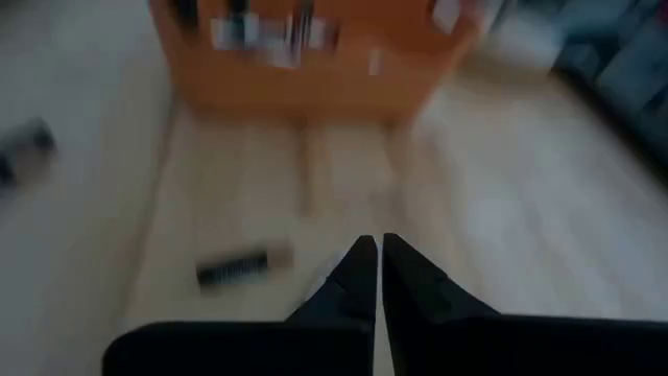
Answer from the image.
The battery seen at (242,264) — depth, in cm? 15.0 cm from the camera.
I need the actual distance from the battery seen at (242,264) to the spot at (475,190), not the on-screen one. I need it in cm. About 15.8 cm.
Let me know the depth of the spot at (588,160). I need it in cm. About 28.5 cm.
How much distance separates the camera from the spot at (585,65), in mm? It's about 372 mm away.
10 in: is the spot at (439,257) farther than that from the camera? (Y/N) N
